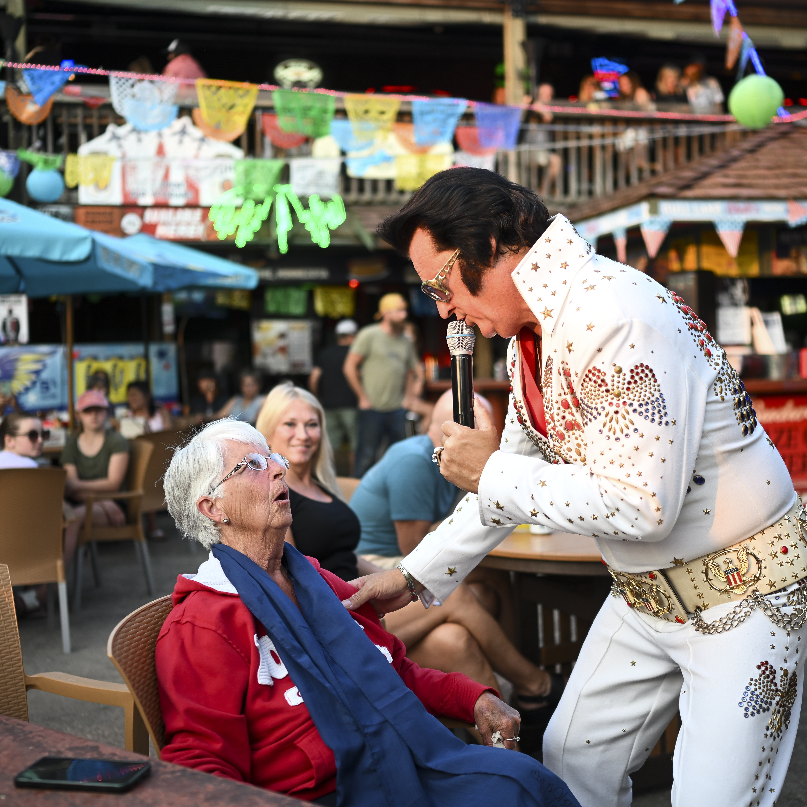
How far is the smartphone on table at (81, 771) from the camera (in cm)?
124.0
